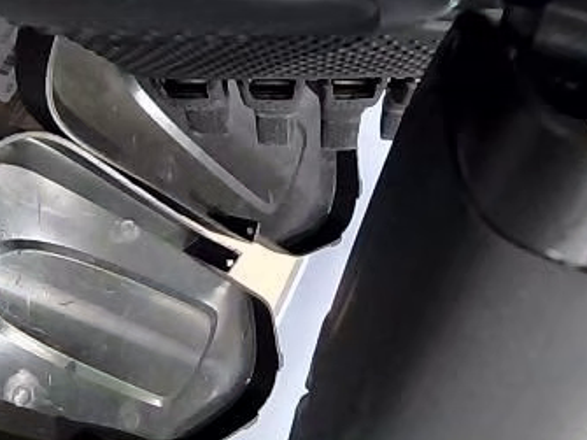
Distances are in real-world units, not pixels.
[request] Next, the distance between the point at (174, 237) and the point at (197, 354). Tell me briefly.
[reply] Around 101 millimetres, point to point.
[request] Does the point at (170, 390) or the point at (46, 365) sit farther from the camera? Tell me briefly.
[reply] That would be the point at (170, 390).
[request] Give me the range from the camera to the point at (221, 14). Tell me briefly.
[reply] Around 61 millimetres.
